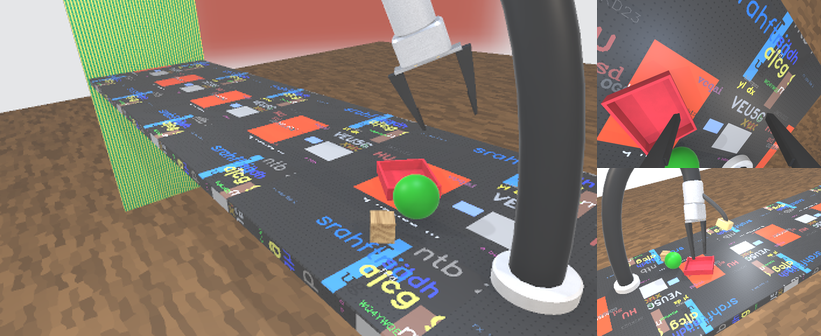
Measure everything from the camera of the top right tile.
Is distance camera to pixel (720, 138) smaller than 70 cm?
yes
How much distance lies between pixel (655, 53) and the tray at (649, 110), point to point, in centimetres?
8.7 cm
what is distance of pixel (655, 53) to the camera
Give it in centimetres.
17.2 cm
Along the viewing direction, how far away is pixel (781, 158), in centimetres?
193.4 cm
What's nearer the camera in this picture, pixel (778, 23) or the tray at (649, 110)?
the tray at (649, 110)
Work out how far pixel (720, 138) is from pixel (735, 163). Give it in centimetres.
8.7 cm
